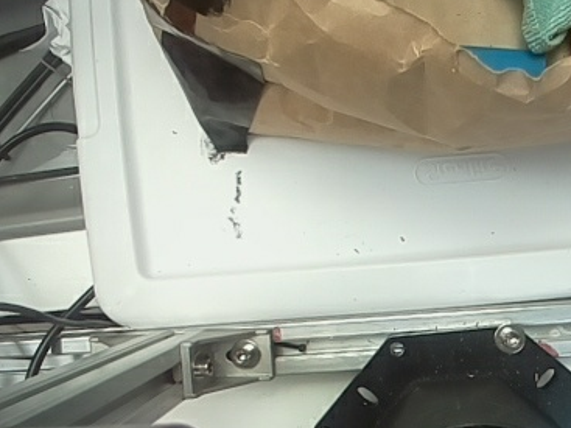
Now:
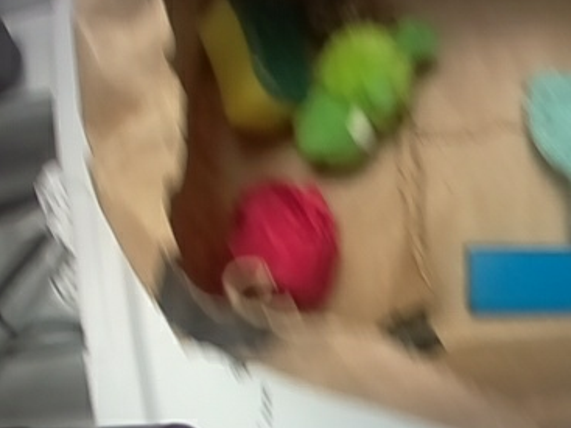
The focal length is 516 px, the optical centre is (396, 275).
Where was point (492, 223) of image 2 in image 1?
[449, 28]
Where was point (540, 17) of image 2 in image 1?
out of view
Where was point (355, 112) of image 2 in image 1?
out of view
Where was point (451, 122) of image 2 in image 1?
out of view
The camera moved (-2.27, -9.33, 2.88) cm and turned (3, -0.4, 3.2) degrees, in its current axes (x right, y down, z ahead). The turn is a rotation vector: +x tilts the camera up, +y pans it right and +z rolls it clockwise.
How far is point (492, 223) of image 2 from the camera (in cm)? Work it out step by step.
Match in image 1: (449, 28)
Lens distortion: small
Without the rotation = (449, 28) rotated by (-3, 0.4, -3.2) degrees = (439, 58)
Parallax in y = 58 − 223 = -165 px
Pixels from centre = 58 − 275 = -217 px
Depth = (focal length × move down − pixels from centre × move ahead) ÷ parallax = (516 × (-9.33) − (-217) × 2.88) ÷ (-165) = (-4814.28 − (-624.96)) ÷ (-165) = -4189.32 ÷ (-165) = 25.4 cm
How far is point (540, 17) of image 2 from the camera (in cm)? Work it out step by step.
Match in image 1: out of view, so can't triangulate
Depth ≈ 25.1 cm
